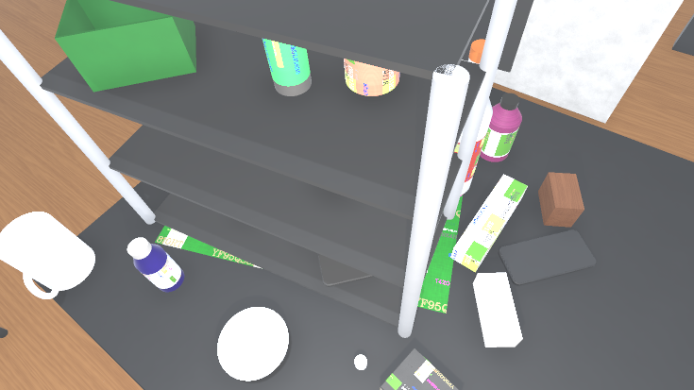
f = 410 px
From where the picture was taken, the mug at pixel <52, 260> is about 65.2 cm away.
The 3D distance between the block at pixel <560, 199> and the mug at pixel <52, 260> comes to 82.3 cm.
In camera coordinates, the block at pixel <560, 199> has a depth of 68.8 cm.
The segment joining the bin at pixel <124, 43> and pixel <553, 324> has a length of 69.2 cm.
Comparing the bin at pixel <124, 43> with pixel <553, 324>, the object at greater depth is pixel <553, 324>.
